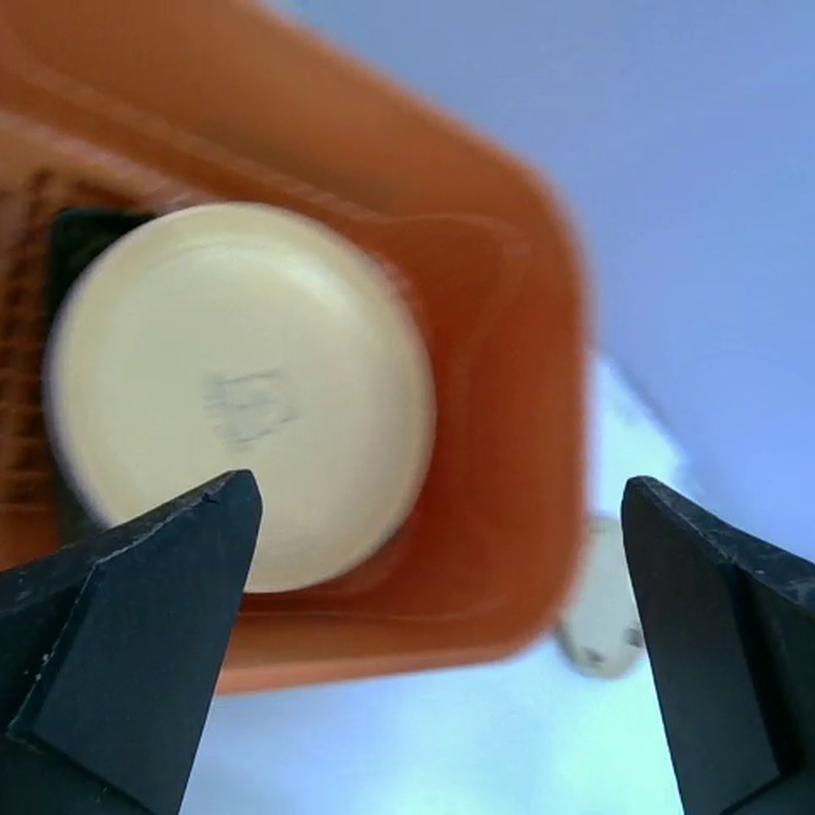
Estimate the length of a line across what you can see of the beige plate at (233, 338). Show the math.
True span: about 20.4 cm
Edge pixels: (67, 305), (424, 473)
Apparent span = sqrt((424 - 67)^2 + (473 - 305)^2) = 395 px
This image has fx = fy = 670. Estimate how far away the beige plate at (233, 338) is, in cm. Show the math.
Depth = focal length * true span / apparent span = 670 * 20.4 / 395 = 34.6 cm
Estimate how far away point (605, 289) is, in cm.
64.9
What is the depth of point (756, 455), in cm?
75.9
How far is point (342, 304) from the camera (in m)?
0.384
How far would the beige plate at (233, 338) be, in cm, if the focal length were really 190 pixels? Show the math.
Depth = focal length * true span / apparent span = 190 * 20.4 / 395 = 9.8 cm
